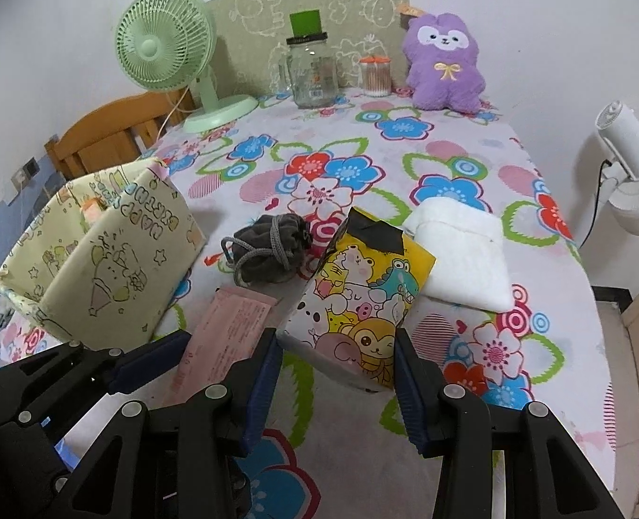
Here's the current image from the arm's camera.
**Question:** Looking at this photo, what's the depth of the surface at (401, 171)? Use cm.
**Answer:** 28.9

**Question:** Identify whichever of the surface at (127, 300) and the surface at (341, 133) lies farther from the camera.
**Answer:** surface at (341, 133)

**Question:** Which one is closer to the lens, the surface at (516, 143) or the surface at (294, 245), in this image?
**Answer:** surface at (294, 245)

**Question:** How far back from the lens is the surface at (285, 260)? Use cm.
**Answer:** 19.0

